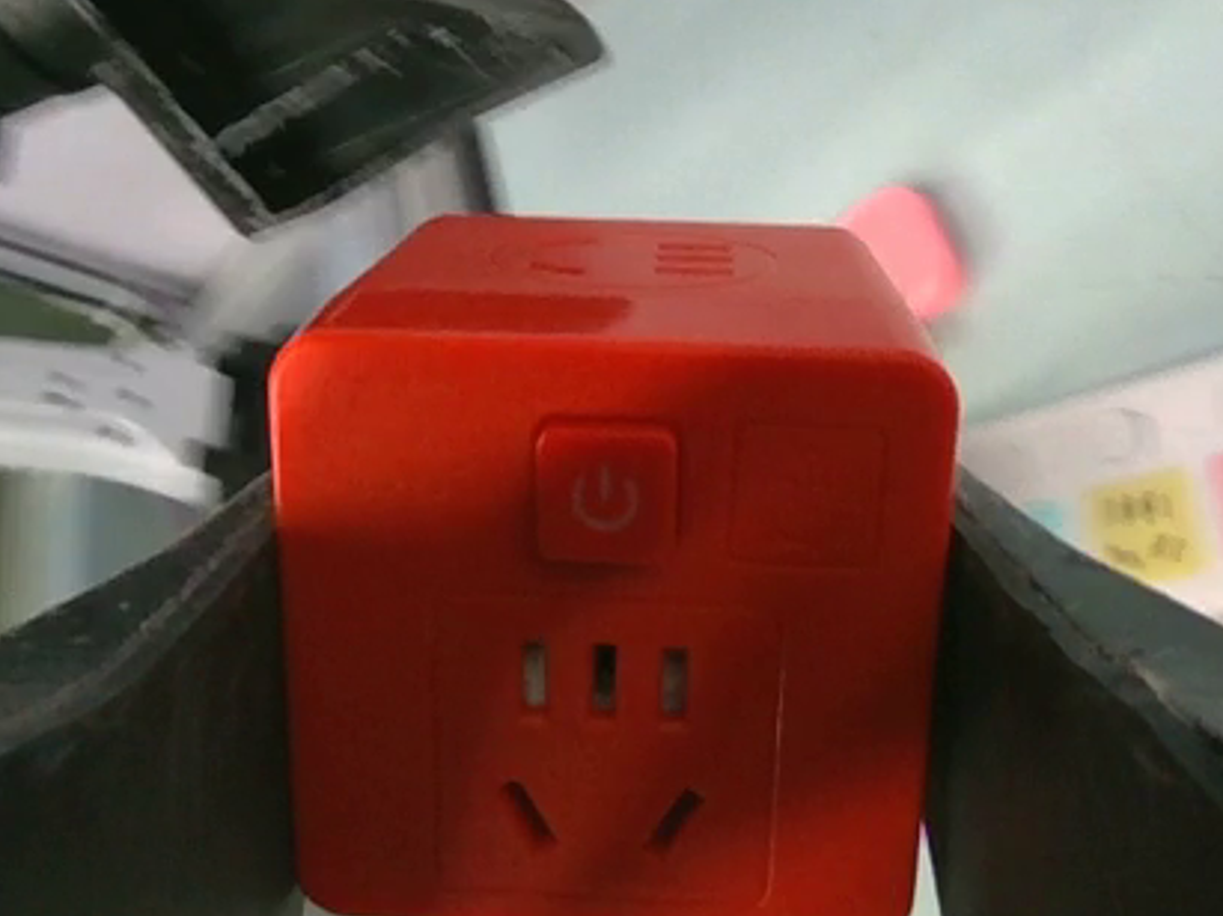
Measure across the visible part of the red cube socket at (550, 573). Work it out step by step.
True span ~ 5.6 cm
Endpoints: (285, 563), (939, 590)
Apparent span = sqrt((939 - 285)**2 + (590 - 563)**2) = 655 px
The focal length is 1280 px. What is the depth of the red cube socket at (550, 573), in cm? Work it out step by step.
Distance = focal length * true span / apparent span = 1280 * 5.6 / 655 = 10.9 cm
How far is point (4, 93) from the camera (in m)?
0.309
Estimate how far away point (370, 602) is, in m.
0.110
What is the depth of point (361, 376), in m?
0.107
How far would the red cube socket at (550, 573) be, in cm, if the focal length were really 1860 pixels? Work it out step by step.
Distance = focal length * true span / apparent span = 1860 * 5.6 / 655 = 15.9 cm
